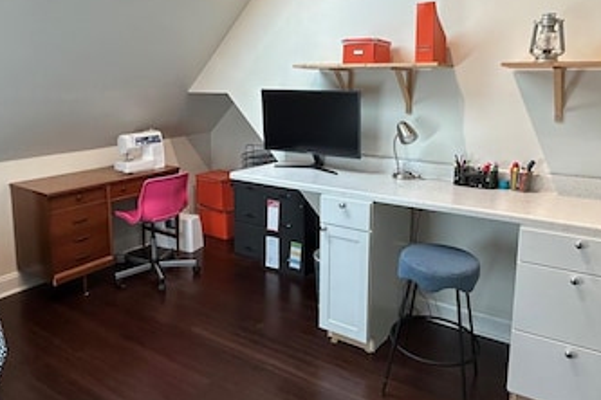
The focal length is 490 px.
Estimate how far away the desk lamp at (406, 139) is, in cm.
295.7
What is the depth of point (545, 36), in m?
2.35
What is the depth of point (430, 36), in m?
2.59
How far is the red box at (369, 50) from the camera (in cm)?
282.8
